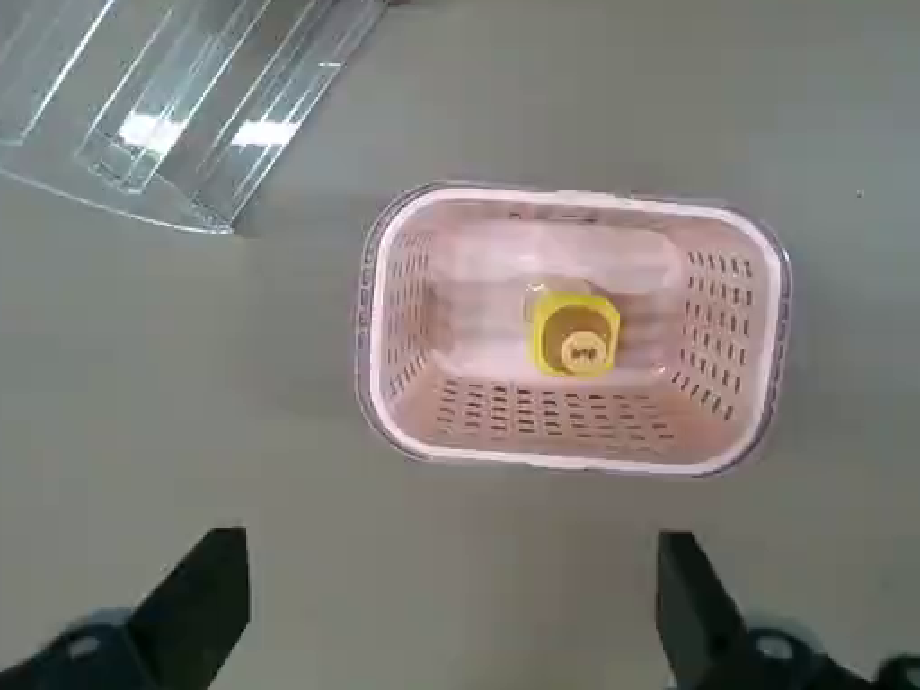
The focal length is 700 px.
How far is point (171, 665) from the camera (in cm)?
10.9
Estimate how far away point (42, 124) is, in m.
0.630
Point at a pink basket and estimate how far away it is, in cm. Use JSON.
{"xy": [692, 274], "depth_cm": 62.5}
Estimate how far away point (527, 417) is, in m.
0.583
